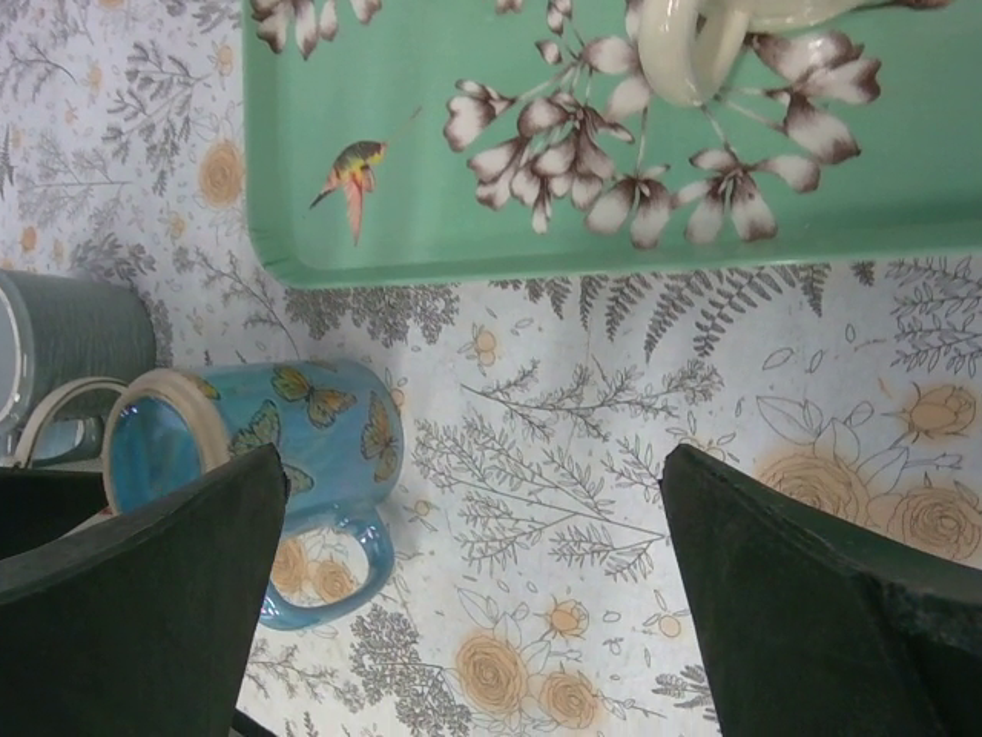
Question: With one ping from a sonar on the camera, would it pick up the echo off the handle at (x=79, y=387) after the one off the mug at (x=191, y=418)? Return JSON.
Answer: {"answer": "yes"}

Question: Pulling the mug at (x=191, y=418) toward the side edge of the photo it's farthest from: right or left? Return JSON.
Answer: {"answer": "right"}

Question: Tapping the tray at (x=932, y=138) on its right edge sends it which way, toward the centre or away from the centre of the image? Return JSON.
Answer: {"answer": "toward the centre"}

Question: If the tray at (x=932, y=138) were slid straight up to the top edge of the photo, would it still be in the right half? Return JSON.
Answer: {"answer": "yes"}

Question: Would a sideways shift to the camera's left take the gripper away from or toward the handle at (x=79, y=387)? Return JSON.
Answer: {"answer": "toward"}

Question: Should a centred tool travel towards or away from the right side of the frame to grab the mug at (x=191, y=418)? Return JSON.
Answer: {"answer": "away from"}

